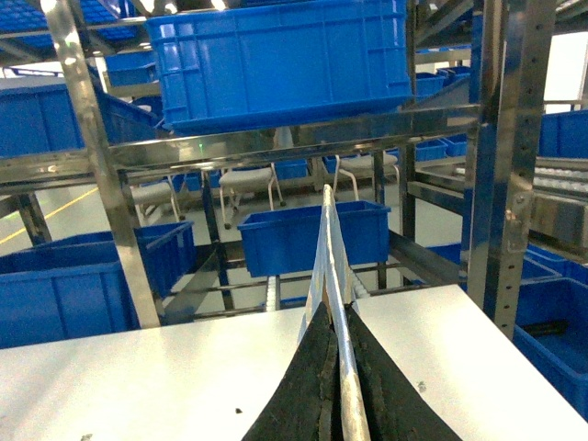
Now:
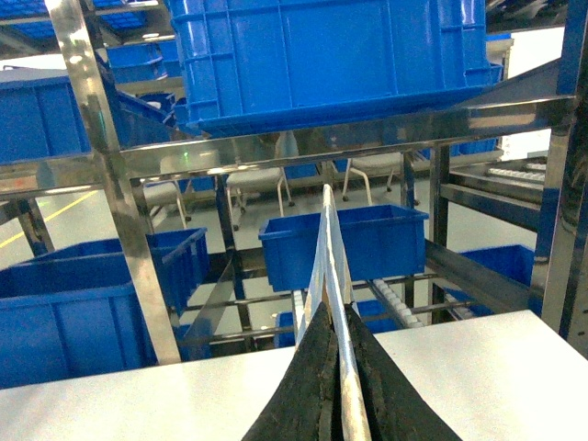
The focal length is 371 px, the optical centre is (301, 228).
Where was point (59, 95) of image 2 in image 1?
[58, 99]
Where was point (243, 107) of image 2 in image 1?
[208, 112]
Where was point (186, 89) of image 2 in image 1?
[163, 97]
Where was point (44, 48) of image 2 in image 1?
[44, 56]
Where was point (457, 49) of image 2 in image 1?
[382, 65]
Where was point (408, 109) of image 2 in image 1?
[346, 114]
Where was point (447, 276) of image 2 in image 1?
[409, 265]
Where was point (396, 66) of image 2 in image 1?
[332, 79]
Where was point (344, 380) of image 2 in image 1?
on the gripper
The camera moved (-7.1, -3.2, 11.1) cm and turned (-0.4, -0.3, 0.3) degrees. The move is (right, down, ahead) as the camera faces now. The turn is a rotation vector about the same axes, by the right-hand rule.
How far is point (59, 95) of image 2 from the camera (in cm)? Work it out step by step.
Same point in image 1: (58, 99)
Lens distortion: small
With the camera's turn undone = (58, 99) rotated by (0.4, 0.3, -0.3) degrees = (60, 98)
Disparity in y = 98 - 95 = 3 px, too small to triangulate
Depth by eye ≈ 73.0 cm
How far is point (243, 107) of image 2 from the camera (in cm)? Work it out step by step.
Same point in image 1: (208, 112)
Lens distortion: small
With the camera's turn undone = (208, 112) rotated by (0.4, 0.3, -0.3) degrees = (209, 110)
Disparity in x = 209 - 243 = -34 px
Pixels from centre = 209 - 301 = -92 px
Depth = (focal length * move right - pixels from centre * move ahead) / disparity = (371 * (-7.1) - (-92) * 11.1) / (-34) = (-2634.1 - (-1021.2)) / (-34) = -1612.9 / (-34) = 47.4 cm
